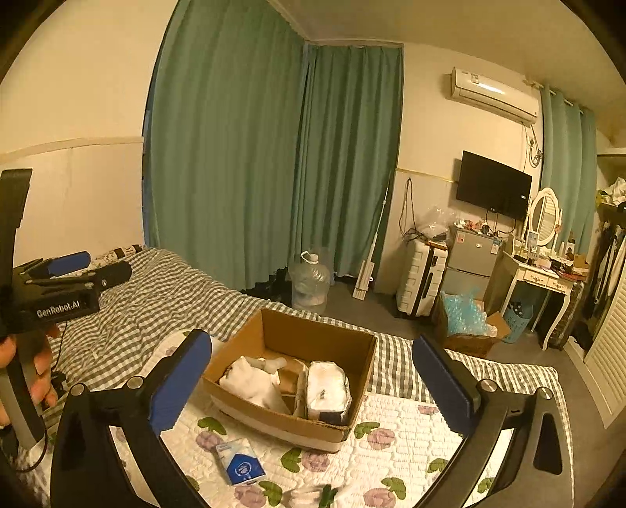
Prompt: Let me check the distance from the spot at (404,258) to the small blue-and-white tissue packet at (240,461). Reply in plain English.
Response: The actual distance between the spot at (404,258) and the small blue-and-white tissue packet at (240,461) is close to 208.2 centimeters.

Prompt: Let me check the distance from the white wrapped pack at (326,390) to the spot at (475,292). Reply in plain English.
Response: The actual distance between the white wrapped pack at (326,390) and the spot at (475,292) is close to 178.4 centimeters.

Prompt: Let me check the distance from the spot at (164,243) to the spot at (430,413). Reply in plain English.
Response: The actual distance between the spot at (164,243) and the spot at (430,413) is close to 125.9 centimeters.

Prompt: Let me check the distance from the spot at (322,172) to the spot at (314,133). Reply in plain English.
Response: The actual distance between the spot at (322,172) and the spot at (314,133) is close to 39.5 centimeters.

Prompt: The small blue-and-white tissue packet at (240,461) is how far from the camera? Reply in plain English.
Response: Relative to the camera, the small blue-and-white tissue packet at (240,461) sits at a depth of 24.5 centimeters.

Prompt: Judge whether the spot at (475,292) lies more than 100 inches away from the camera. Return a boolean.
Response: False

